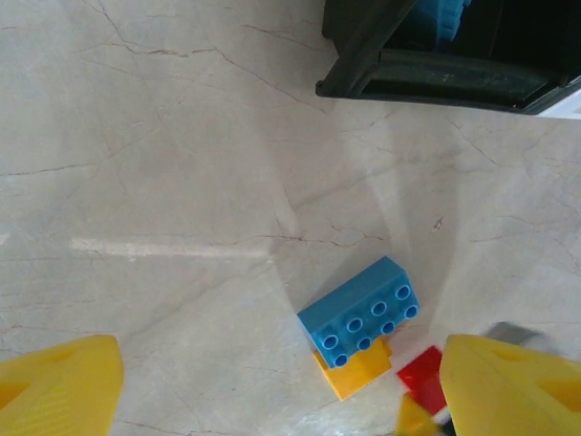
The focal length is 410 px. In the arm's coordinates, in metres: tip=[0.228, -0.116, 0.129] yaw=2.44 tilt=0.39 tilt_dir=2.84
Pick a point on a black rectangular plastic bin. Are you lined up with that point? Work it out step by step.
Black rectangular plastic bin: pixel (537, 38)
Where the gripper would land: (194, 208)
Offset right in the image ≈ 0.159 m
Offset up in the image ≈ 0.075 m
Image right, in the arm's axes = (cos(yaw), sin(yaw)) = (cos(2.44), sin(2.44)) = (-0.764, 0.645)
Image up, in the arm's axes = (-sin(yaw), cos(yaw)) = (-0.645, -0.764)
Move = offset right · image right + offset up · image up = 0.159 · (-0.764, 0.645) + 0.075 · (-0.645, -0.764) = (-0.170, 0.045) m
Target = tip + move = (0.228, -0.116) + (-0.170, 0.045) = (0.058, -0.071) m
Length of the move = √((-0.170)² + 0.045²) = 0.176 m
Lined up (within 0.02 m)? 0.176 ≥ 0.02, so no
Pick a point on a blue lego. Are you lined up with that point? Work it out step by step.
Blue lego: pixel (343, 323)
Where the gripper would land: (194, 208)
Offset right in the image ≈ 0.072 m
Offset up in the image ≈ -0.069 m
Image right, in the arm's axes = (cos(yaw), sin(yaw)) = (cos(2.44), sin(2.44)) = (-0.764, 0.645)
Image up, in the arm's axes = (-sin(yaw), cos(yaw)) = (-0.645, -0.764)
Move = offset right · image right + offset up · image up = 0.072 · (-0.764, 0.645) + (-0.069) · (-0.645, -0.764) = (-0.011, 0.099) m
Target = tip + move = (0.228, -0.116) + (-0.011, 0.099) = (0.217, -0.017) m
Length of the move = √((-0.011)² + 0.099²) = 0.100 m
Lined up (within 0.02 m)? 0.100 ≥ 0.02, so no
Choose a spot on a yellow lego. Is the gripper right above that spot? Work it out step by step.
Yellow lego: pixel (366, 365)
Where the gripper would land: (194, 208)
Offset right in the image ≈ 0.093 m
Offset up in the image ≈ -0.106 m
Image right, in the arm's axes = (cos(yaw), sin(yaw)) = (cos(2.44), sin(2.44)) = (-0.764, 0.645)
Image up, in the arm's axes = (-sin(yaw), cos(yaw)) = (-0.645, -0.764)
Move = offset right · image right + offset up · image up = 0.093 · (-0.764, 0.645) + (-0.106) · (-0.645, -0.764) = (-0.003, 0.141) m
Target = tip + move = (0.228, -0.116) + (-0.003, 0.141) = (0.225, 0.025) m
Length of the move = √((-0.003)² + 0.141²) = 0.141 m
Lined up (within 0.02 m)? 0.141 ≥ 0.02, so no
